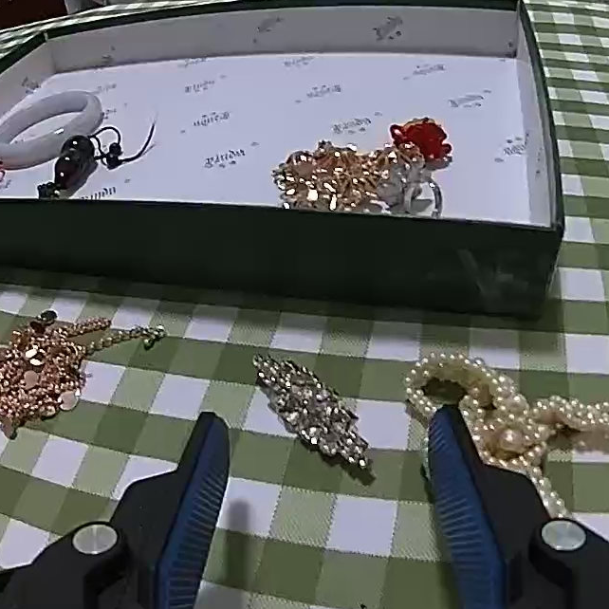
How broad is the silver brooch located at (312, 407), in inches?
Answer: 0.6 inches
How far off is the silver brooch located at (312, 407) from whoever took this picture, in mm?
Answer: 151 millimetres
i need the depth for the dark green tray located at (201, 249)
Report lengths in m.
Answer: 0.176 metres
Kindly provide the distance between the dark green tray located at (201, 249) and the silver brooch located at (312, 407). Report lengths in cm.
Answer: 6.1 centimetres
